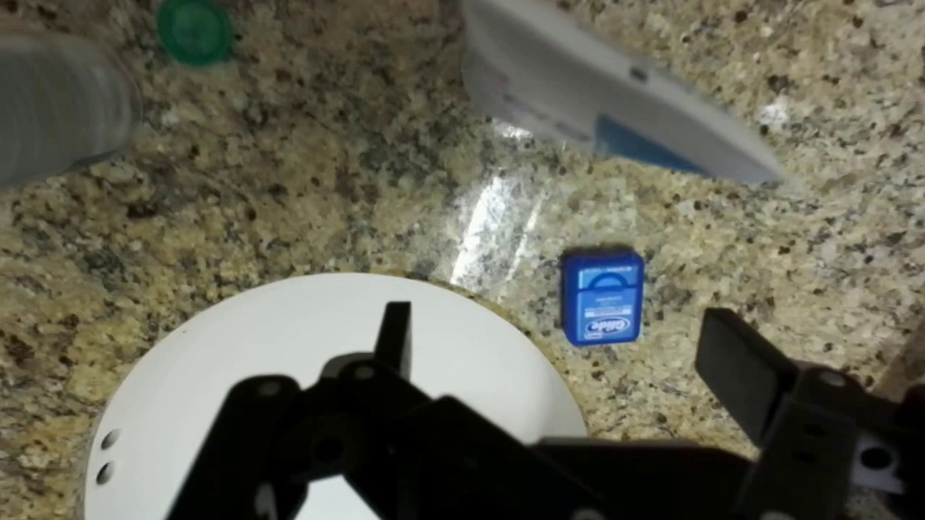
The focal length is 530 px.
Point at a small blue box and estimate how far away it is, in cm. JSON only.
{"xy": [602, 275], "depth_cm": 27.5}
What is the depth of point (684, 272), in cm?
29.4
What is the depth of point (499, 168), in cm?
27.2
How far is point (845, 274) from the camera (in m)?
0.297
